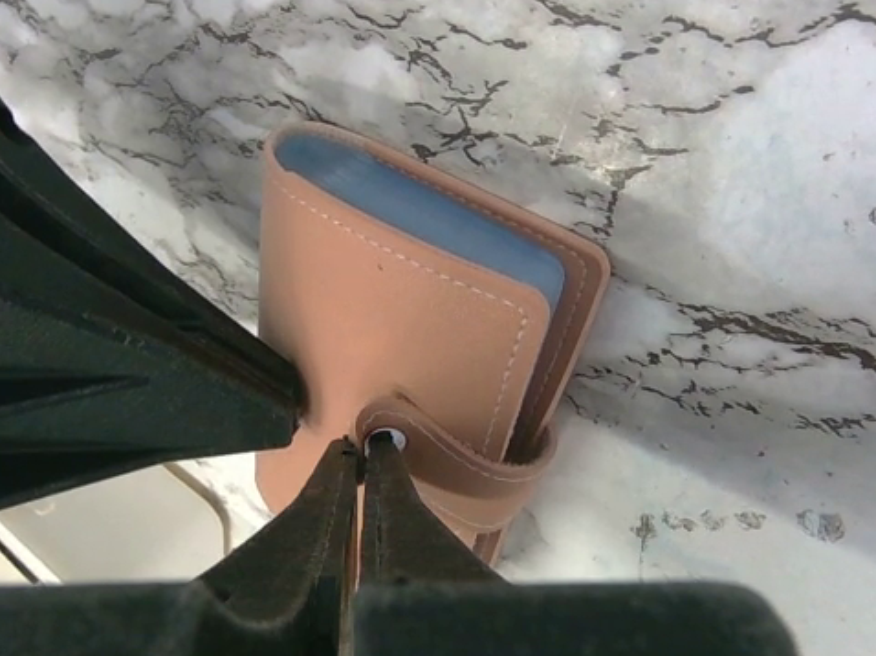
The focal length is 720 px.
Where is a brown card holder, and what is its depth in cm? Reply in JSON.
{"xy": [407, 338], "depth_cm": 13.5}
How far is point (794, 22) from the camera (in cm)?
9.9
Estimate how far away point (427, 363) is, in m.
0.135
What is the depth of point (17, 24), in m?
0.214
